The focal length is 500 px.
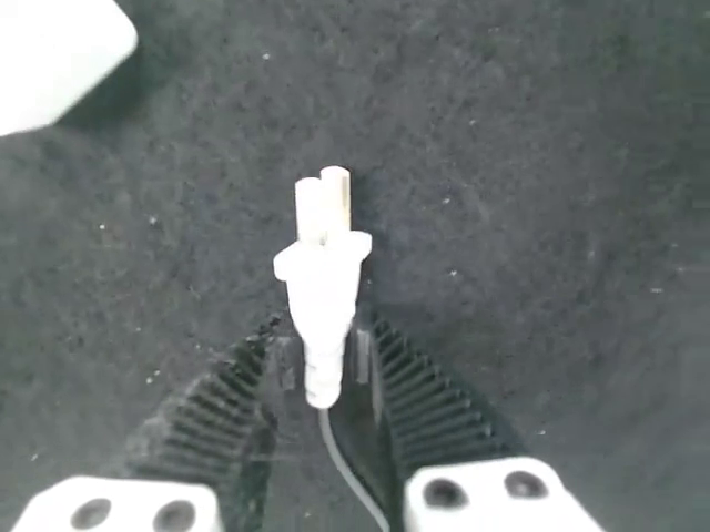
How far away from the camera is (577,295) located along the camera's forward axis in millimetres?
123

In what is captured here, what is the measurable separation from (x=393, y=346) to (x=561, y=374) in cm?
5.1

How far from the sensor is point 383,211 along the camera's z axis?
0.11m

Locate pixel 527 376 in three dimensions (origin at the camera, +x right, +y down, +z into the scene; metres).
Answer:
(0.046, 0.030, 0.129)

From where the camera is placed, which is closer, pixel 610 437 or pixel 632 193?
pixel 632 193

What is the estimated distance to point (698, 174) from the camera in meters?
0.12

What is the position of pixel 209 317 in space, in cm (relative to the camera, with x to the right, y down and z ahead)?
(-3.2, 1.4, 11.7)

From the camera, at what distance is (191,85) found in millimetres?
101

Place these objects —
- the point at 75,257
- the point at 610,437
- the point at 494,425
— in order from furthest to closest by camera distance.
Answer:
1. the point at 610,437
2. the point at 75,257
3. the point at 494,425

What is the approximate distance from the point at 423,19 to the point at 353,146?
28 mm

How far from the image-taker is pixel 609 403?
0.440ft

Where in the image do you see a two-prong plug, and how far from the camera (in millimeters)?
[322,276], 104 millimeters

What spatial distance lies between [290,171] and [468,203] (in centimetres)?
4.0

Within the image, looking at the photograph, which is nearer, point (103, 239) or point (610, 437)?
point (103, 239)

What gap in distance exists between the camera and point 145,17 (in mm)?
96

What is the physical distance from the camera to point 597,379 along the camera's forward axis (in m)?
0.13

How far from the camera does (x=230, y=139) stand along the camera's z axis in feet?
0.34

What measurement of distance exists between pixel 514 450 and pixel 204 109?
0.09 meters
